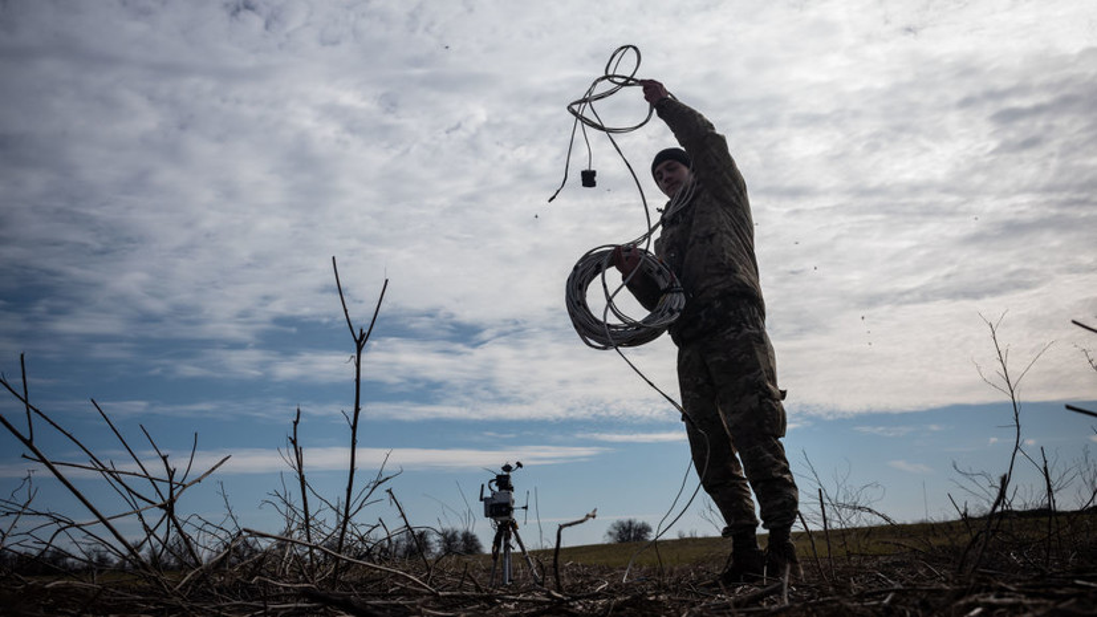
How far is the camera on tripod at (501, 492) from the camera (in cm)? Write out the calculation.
Edge pixels: (507, 462), (497, 521)
Actual span ≈ 39.5 cm
Span in pixels = √((507 - 497)² + (521 - 462)²) = 60 px
Focal length ≈ 710 px
Depth = focal length × actual span / span in pixels = 710 × 39.5 / 60 = 467.4 cm
